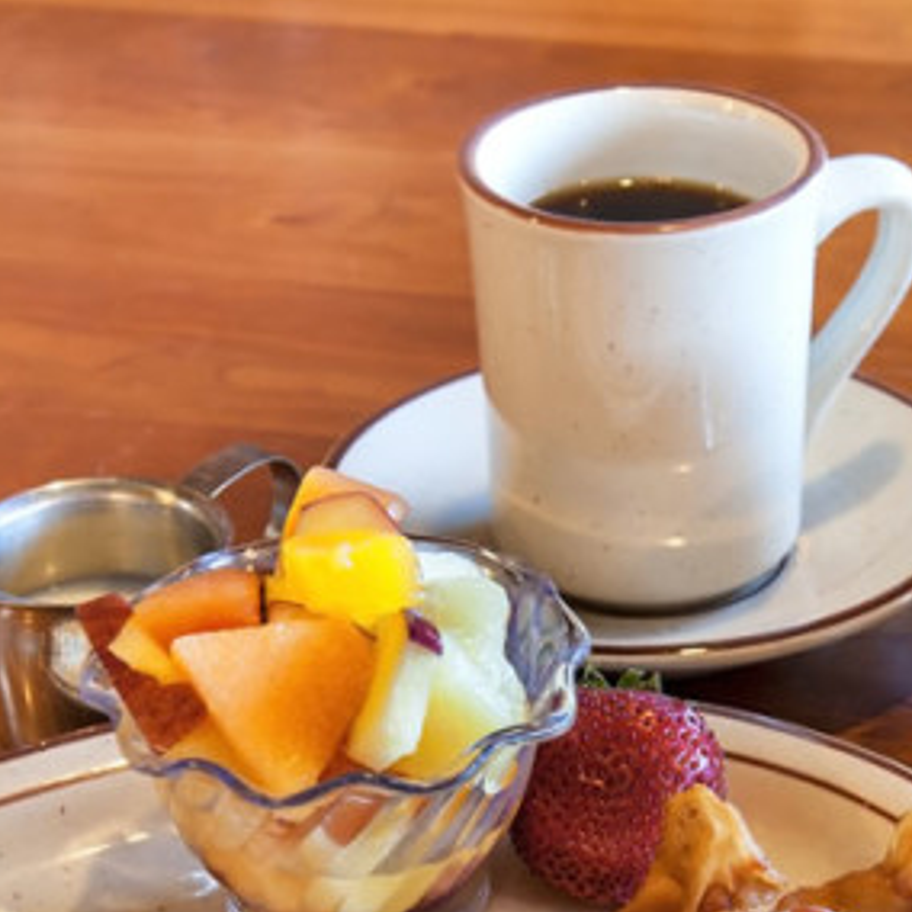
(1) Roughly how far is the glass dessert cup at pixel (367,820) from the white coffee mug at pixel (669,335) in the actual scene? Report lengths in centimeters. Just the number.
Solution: 14
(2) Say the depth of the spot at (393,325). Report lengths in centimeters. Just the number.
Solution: 96
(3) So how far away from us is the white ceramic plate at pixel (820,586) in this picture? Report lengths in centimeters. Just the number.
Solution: 81
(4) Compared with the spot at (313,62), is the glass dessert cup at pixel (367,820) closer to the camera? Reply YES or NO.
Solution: YES
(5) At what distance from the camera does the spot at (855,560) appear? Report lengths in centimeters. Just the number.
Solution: 82
